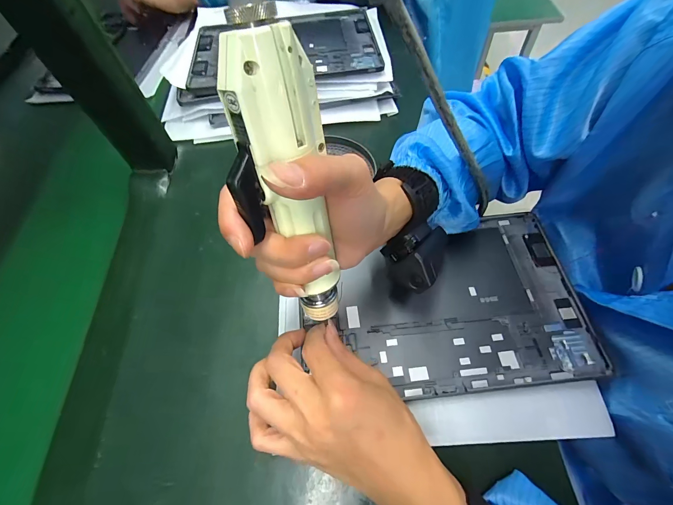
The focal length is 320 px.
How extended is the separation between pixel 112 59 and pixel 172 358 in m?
0.28

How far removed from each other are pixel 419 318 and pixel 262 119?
221 millimetres

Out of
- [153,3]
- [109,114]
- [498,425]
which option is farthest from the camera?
[153,3]

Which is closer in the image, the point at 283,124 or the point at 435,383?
the point at 283,124

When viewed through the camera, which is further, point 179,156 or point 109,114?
point 179,156

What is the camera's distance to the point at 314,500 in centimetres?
22.5

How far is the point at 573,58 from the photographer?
23.5 centimetres

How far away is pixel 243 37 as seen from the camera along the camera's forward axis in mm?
119

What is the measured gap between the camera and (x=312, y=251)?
0.569 ft

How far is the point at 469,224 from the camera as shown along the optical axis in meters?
0.29

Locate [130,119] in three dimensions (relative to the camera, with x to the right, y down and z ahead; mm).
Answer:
(-215, -139, 329)

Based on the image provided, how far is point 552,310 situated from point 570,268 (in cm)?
7.3

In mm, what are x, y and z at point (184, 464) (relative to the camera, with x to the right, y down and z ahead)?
(-113, 157, 234)

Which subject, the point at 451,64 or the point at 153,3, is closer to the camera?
the point at 153,3

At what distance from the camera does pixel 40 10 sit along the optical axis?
240 millimetres

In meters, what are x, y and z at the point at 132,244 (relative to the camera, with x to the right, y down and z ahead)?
(-0.220, -0.009, 0.340)

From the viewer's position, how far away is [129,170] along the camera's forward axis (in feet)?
1.24

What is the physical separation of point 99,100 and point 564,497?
1.750ft

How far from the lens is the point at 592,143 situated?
242mm

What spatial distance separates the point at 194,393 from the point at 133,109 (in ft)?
0.94

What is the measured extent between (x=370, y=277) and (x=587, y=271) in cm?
22.1

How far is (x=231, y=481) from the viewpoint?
23.0 cm

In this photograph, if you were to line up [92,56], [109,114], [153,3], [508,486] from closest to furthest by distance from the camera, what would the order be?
1. [508,486]
2. [92,56]
3. [109,114]
4. [153,3]
